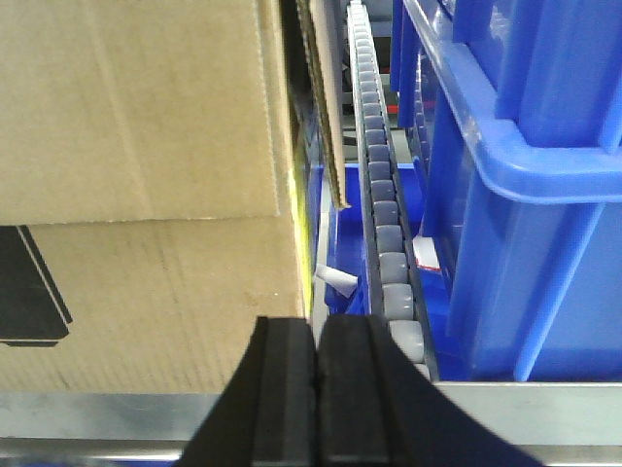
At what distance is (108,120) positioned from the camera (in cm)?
16.9

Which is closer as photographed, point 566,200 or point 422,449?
point 422,449

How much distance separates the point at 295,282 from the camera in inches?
8.90

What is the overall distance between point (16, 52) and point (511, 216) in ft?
0.686

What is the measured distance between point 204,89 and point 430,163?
10.04 inches

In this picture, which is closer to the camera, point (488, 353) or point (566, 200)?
point (566, 200)

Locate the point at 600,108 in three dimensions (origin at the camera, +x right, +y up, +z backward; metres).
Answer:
(0.114, 0.043, -0.195)

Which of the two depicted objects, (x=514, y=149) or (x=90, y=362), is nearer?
(x=514, y=149)

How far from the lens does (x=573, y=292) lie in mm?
246

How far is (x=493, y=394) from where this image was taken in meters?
0.294

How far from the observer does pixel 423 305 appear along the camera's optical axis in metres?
0.376

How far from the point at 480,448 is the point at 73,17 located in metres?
0.155

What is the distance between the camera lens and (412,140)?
1.858 ft

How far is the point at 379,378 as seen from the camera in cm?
8.5

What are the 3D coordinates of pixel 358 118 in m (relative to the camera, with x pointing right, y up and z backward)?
(0.063, 0.133, -0.655)

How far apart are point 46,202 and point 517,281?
0.220 meters

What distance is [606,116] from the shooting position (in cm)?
19.5

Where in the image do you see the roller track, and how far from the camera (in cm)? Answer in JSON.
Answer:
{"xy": [379, 204], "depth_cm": 47.1}
